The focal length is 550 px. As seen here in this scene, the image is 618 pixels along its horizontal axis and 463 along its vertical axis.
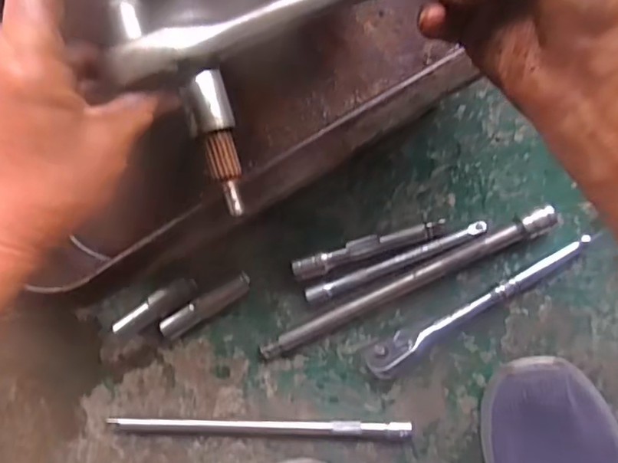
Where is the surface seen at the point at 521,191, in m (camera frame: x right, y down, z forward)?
(0.167, -0.032, 0.436)

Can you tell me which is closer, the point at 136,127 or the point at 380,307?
the point at 136,127

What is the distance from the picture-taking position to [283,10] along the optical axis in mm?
260

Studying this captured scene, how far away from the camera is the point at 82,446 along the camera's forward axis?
47.0cm

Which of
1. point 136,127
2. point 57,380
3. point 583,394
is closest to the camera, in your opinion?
point 136,127

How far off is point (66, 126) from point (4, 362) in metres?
0.325

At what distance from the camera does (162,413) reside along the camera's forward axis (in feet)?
1.543

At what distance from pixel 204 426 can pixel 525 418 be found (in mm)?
257

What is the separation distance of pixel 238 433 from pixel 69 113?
324 millimetres

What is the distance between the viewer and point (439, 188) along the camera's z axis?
435mm

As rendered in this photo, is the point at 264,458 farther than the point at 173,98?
Yes

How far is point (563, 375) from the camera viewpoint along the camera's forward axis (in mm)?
409

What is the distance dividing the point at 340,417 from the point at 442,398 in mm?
85

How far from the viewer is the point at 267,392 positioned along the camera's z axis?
0.461m

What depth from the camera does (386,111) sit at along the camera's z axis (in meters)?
0.337

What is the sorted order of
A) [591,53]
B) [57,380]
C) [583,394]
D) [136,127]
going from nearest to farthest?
[591,53] → [136,127] → [583,394] → [57,380]

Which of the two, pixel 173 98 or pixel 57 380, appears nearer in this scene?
pixel 173 98

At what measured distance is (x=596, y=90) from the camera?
22.7cm

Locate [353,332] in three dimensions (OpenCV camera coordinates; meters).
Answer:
(0.037, 0.082, 0.451)

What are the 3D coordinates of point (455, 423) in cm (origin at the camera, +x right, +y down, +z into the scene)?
(12.1, 15.8, 45.6)

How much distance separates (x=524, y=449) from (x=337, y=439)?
14.5cm

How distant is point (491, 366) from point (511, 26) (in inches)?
11.25

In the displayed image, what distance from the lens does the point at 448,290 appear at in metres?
0.448
